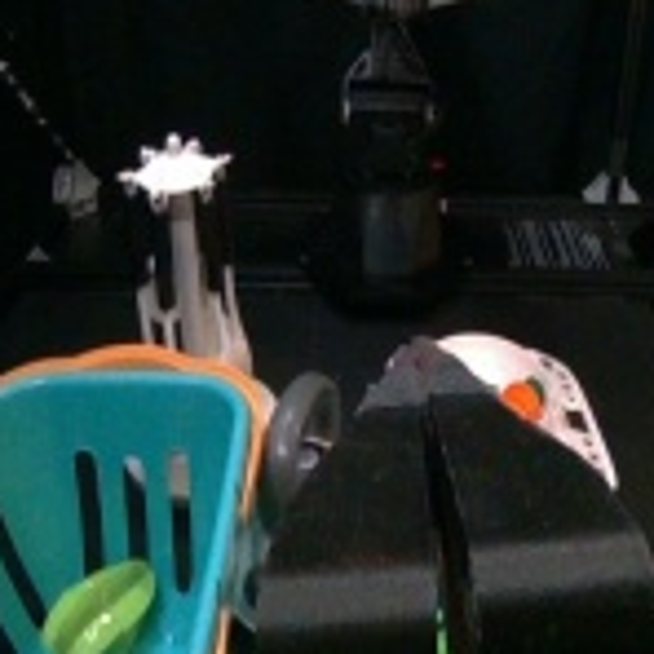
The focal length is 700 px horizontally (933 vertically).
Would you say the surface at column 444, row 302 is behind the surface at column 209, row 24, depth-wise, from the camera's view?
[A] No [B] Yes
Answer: A
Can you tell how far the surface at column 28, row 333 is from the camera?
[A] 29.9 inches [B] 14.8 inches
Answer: A
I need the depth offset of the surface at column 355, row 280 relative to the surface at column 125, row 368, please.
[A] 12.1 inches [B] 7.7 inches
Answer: A
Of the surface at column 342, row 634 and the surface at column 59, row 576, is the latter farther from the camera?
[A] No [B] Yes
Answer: B
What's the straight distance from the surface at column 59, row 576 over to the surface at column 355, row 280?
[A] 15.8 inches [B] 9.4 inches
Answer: A
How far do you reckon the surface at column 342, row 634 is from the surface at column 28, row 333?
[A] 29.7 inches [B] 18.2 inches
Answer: A
